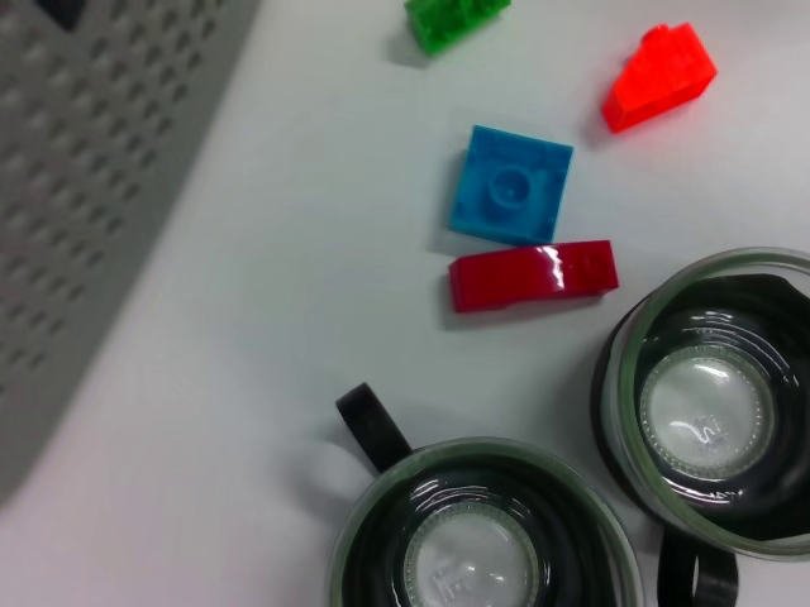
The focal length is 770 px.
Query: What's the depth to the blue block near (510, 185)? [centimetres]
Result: 24.0 centimetres
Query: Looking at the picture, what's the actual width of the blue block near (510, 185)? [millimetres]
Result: 32 millimetres
